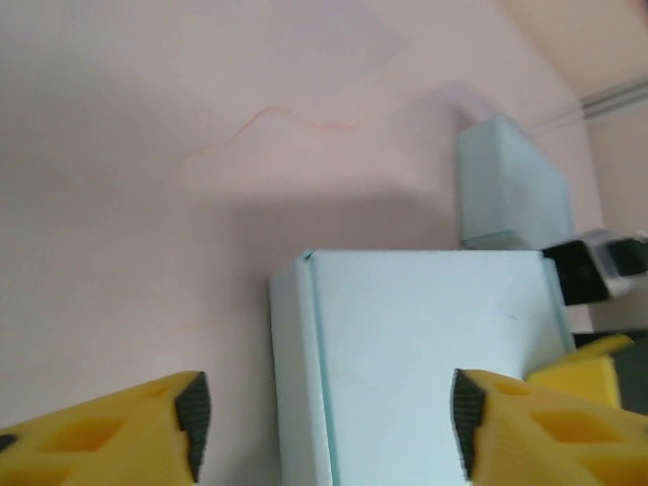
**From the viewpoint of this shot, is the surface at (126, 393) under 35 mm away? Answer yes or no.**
no

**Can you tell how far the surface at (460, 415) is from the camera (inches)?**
About 4 in from the camera.

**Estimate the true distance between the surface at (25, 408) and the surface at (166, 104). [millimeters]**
My estimate is 123 mm.

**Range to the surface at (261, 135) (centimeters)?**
20 cm from the camera.

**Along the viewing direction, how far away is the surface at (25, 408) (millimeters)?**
The camera is 120 mm from the surface at (25, 408).

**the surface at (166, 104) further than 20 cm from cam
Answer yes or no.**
no

